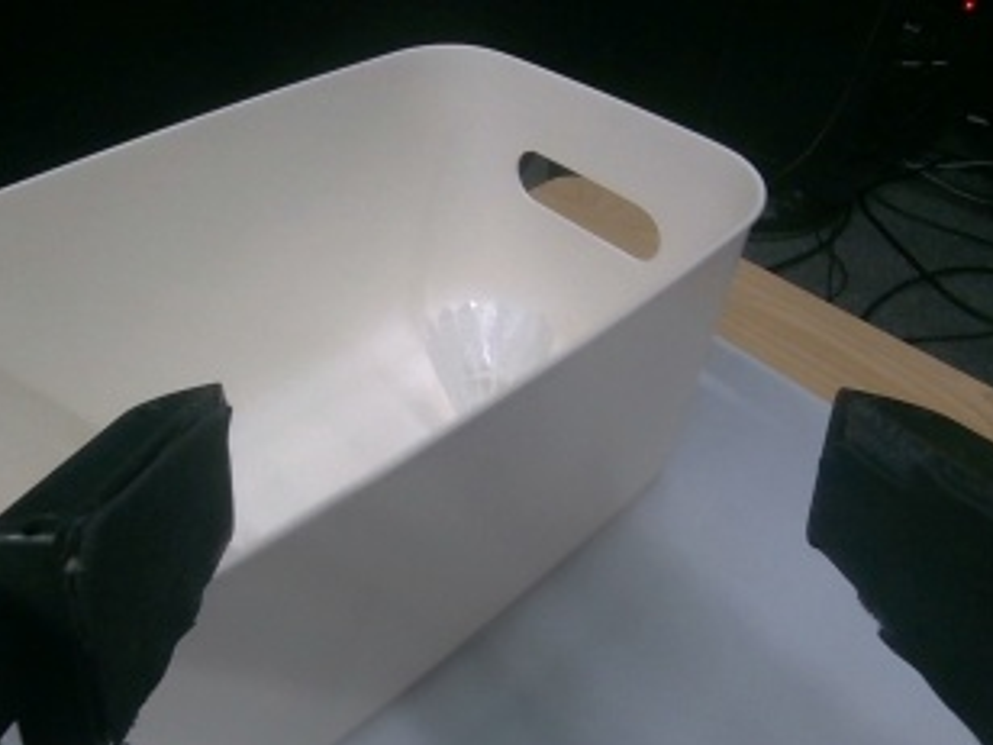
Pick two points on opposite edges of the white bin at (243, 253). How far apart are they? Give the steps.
Actual size ≈ 22.6 cm
Edges: (235, 104), (439, 657)
Size in the image = √((439 - 235)² + (657 - 104)²) = 589 px
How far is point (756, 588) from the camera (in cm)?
28.5
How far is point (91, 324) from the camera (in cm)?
28.3
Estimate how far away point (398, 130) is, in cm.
32.9
